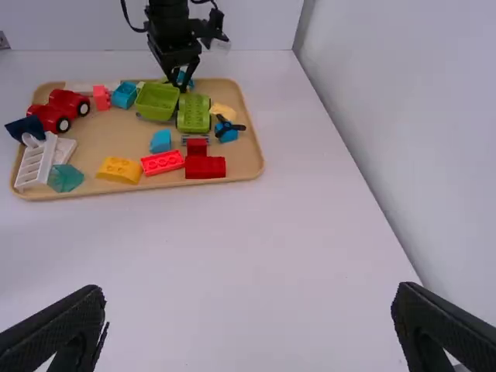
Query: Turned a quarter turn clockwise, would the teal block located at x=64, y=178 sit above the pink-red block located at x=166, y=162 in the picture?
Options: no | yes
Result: yes
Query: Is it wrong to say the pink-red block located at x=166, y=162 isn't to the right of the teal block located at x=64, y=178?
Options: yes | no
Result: yes
